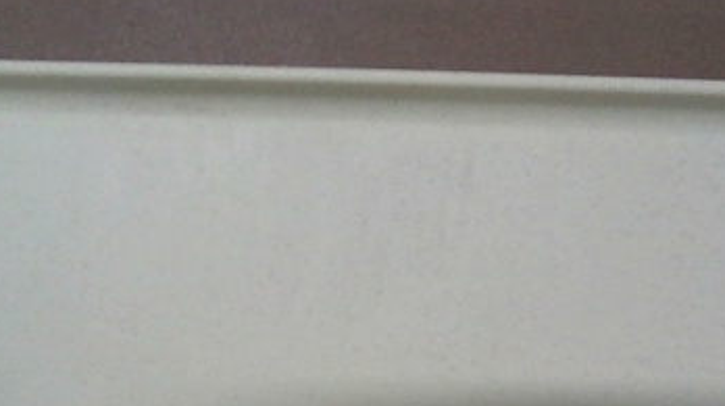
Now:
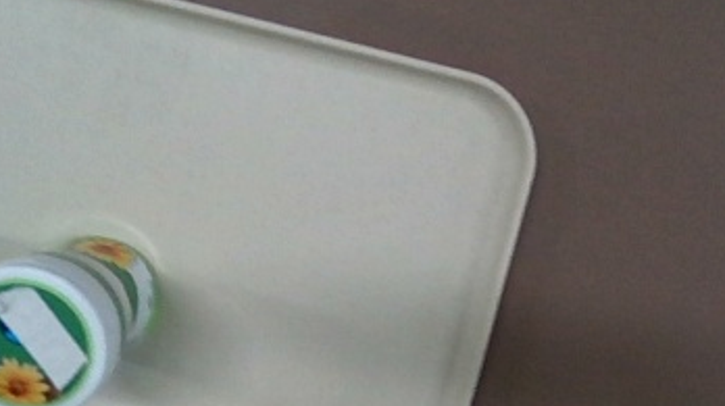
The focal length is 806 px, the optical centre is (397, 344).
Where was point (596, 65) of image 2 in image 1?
out of view
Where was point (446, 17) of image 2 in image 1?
out of view
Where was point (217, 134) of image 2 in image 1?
[532, 276]
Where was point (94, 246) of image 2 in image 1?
out of view
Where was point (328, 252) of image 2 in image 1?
out of view
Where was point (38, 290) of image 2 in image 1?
out of view
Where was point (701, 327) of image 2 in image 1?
out of view
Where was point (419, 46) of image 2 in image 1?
out of view
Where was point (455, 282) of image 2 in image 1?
out of view
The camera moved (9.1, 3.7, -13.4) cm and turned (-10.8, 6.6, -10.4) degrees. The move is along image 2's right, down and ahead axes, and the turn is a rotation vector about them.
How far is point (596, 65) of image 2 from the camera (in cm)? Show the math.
Same point in image 1: out of view, so can't triangulate
Depth by eye ≈ 33.4 cm
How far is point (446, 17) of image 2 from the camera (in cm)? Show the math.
Same point in image 1: out of view, so can't triangulate
Depth by eye ≈ 32.6 cm
